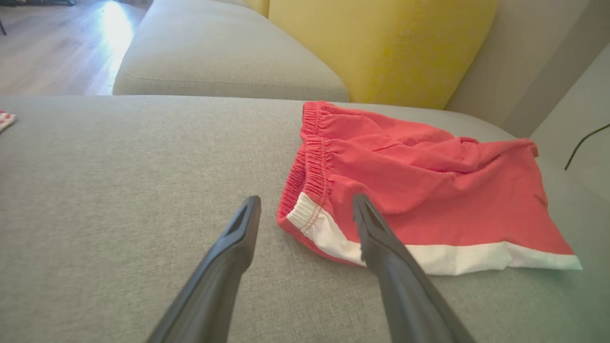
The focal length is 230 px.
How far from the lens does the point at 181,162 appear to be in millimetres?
211

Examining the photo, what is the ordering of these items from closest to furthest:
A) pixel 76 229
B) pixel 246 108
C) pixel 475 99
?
pixel 76 229 < pixel 246 108 < pixel 475 99

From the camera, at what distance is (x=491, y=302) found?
177 millimetres

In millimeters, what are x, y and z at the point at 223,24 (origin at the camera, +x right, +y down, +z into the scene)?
(-271, -529, 761)

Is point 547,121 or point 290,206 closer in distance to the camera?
point 290,206

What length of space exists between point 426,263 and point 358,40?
2.158ft

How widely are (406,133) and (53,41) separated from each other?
2.116 meters

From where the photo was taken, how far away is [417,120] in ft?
1.394

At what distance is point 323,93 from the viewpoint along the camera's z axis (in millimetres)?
598

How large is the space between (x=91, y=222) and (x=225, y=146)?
4.97 inches

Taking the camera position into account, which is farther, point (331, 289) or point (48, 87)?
point (48, 87)

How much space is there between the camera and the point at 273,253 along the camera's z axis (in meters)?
0.165

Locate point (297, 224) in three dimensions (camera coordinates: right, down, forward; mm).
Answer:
(-5, 28, 154)

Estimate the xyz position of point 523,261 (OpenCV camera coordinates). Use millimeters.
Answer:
(194, 71, 199)

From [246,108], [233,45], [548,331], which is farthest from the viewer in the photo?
[233,45]

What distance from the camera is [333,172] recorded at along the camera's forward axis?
184 mm

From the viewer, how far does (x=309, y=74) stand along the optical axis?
23.46 inches

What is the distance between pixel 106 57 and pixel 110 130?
1.550 meters

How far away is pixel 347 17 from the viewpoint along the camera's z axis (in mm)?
678

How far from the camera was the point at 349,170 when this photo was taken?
19.0 centimetres

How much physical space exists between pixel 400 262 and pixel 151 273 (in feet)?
0.470

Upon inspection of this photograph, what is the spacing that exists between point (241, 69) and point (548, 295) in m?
0.603
